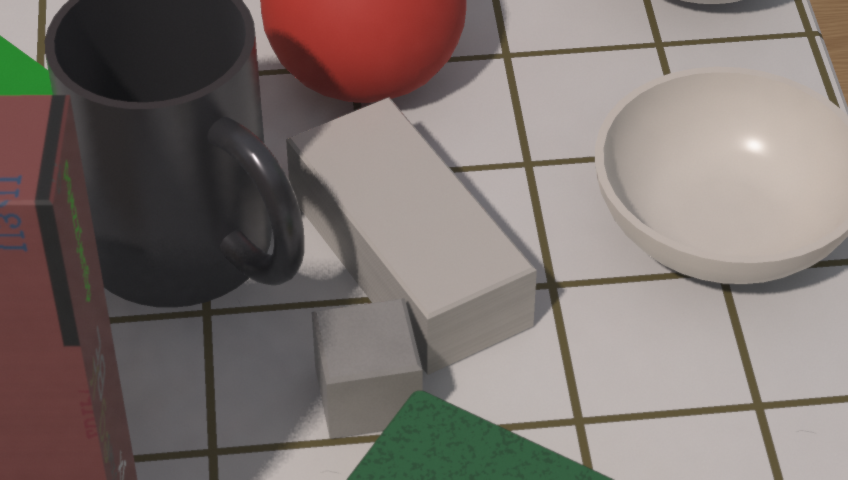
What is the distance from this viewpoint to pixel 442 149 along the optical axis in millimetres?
742

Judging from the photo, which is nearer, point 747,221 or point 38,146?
point 38,146

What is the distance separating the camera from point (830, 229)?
0.70 metres

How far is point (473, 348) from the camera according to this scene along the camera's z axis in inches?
26.49

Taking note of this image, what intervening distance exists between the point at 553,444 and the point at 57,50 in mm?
203

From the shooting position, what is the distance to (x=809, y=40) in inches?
30.83

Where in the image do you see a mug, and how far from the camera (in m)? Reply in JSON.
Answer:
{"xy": [176, 150], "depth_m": 0.637}

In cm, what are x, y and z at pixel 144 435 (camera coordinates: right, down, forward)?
(-9.0, 6.3, 65.3)

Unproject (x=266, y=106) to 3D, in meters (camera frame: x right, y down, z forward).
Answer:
(-0.059, -0.050, 0.758)

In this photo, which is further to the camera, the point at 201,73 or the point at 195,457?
the point at 201,73

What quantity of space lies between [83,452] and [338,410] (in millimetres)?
117

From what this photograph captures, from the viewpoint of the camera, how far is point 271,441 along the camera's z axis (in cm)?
65.2

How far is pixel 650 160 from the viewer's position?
725 mm

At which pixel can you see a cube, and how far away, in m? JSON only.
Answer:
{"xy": [365, 365], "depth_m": 0.634}

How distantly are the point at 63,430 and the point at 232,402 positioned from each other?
5.15 inches

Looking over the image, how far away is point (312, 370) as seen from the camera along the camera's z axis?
67.2 cm

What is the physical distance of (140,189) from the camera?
648 mm

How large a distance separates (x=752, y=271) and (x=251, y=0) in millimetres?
245
